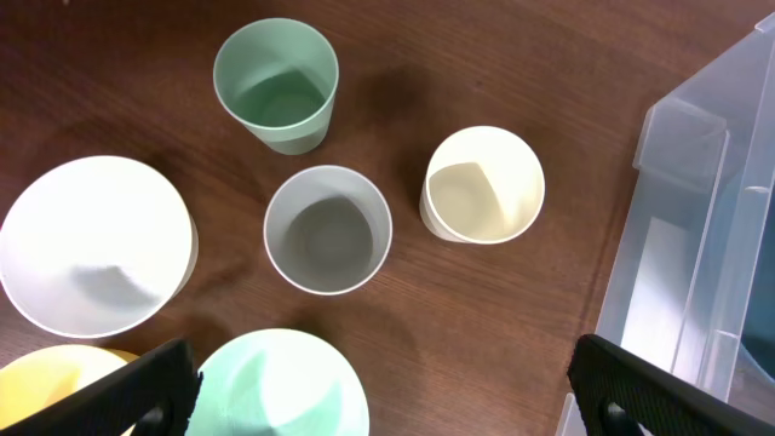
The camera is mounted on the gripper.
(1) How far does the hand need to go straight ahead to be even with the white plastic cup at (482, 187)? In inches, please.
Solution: 9.1 in forward.
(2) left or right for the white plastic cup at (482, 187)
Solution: The answer is right.
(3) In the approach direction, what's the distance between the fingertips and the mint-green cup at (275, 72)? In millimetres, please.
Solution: About 246 mm along the axis.
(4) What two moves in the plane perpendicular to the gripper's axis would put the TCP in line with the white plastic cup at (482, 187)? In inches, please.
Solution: To center the white plastic cup at (482, 187) on the tool axis, the gripper moves 3.0 in right and 1.8 in down.
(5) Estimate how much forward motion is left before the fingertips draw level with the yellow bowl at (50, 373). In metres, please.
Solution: Approximately 0.119 m.
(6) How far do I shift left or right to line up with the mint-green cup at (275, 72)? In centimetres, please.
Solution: 8.6 cm left to line up with the mint-green cup at (275, 72).
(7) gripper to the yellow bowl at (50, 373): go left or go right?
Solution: Pretty sure it's left.
